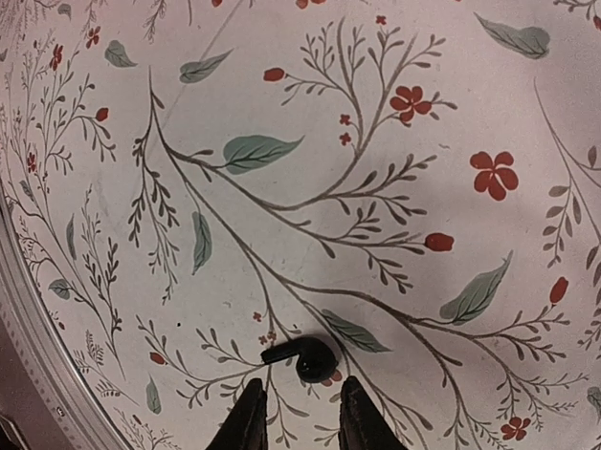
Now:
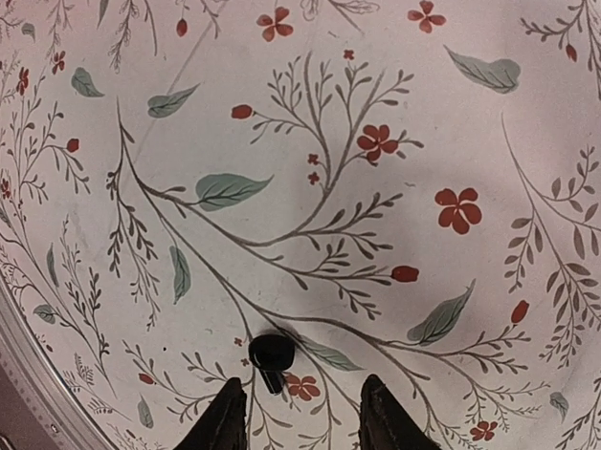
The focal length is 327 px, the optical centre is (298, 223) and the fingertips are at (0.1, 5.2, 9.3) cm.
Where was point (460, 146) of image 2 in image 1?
[494, 109]
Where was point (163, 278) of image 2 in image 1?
[183, 246]
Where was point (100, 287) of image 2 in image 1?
[118, 258]
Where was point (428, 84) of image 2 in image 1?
[459, 48]
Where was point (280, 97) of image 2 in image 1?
[313, 60]
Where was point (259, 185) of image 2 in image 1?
[289, 146]
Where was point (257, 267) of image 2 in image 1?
[283, 232]
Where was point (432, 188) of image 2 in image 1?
[466, 151]
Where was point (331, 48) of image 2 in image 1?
[363, 14]
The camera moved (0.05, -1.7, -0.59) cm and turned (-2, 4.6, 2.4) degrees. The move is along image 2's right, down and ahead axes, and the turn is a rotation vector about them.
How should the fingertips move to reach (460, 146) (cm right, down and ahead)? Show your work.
Match in image 1: (494, 109)
Lens distortion: too large to triangulate
Depth by eye ≈ 9.7 cm
Right of the camera ≈ 5.4 cm
Down from the camera ≈ -2.6 cm
From the fingertips = (right, down, depth) - fingertips = (5.4, -2.6, 9.7) - (0.1, 5.2, 9.3) = (5.3, -7.8, 0.4) cm
Would closing now pinch that exact spot? no
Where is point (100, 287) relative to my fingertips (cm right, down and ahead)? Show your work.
Match in image 1: (118, 258)
Lens distortion: too large to triangulate
Depth by eye ≈ 15.0 cm
Right of the camera ≈ -10.5 cm
Down from the camera ≈ 3.4 cm
From the fingertips = (right, down, depth) - fingertips = (-10.5, 3.4, 15.0) - (0.1, 5.2, 9.3) = (-10.6, -1.8, 5.7) cm
Would closing now pinch that exact spot? no
